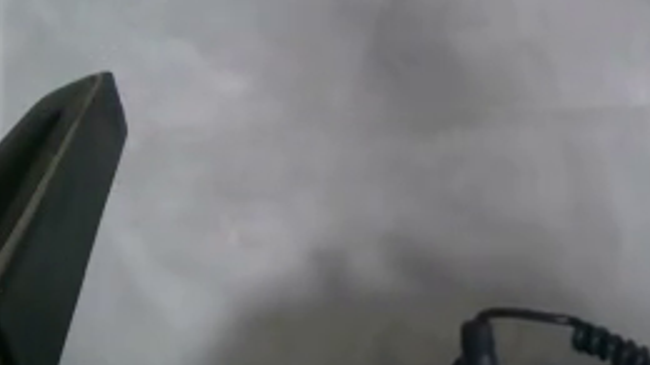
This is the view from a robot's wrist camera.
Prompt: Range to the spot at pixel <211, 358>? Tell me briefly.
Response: About 0.755 m from the camera.

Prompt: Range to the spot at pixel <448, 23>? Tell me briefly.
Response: About 0.845 m from the camera.

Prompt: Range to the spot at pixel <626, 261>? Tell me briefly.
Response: About 0.809 m from the camera.

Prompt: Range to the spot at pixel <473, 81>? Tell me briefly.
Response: About 0.836 m from the camera.

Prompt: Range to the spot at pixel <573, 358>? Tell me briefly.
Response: About 0.556 m from the camera.

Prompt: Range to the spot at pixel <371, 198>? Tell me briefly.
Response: About 0.800 m from the camera.

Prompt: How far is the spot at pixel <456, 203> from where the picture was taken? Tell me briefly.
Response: About 0.807 m from the camera.

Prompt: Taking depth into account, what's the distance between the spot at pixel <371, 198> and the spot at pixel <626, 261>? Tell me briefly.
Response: Approximately 0.264 m.

